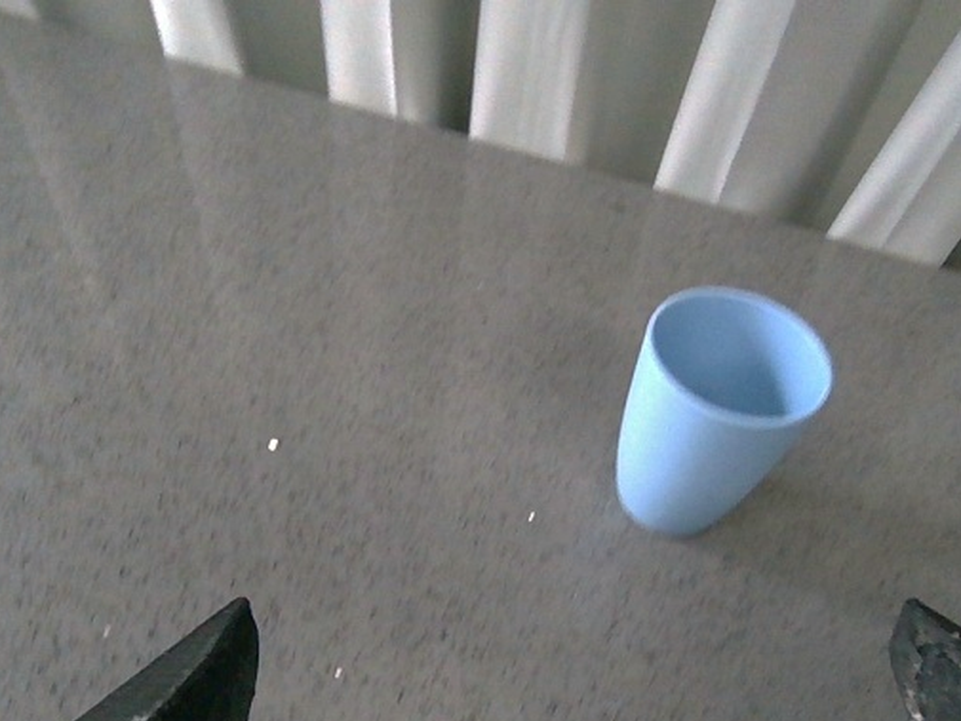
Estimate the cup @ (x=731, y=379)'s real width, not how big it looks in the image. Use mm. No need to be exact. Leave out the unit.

69

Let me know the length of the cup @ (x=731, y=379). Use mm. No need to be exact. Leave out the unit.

116

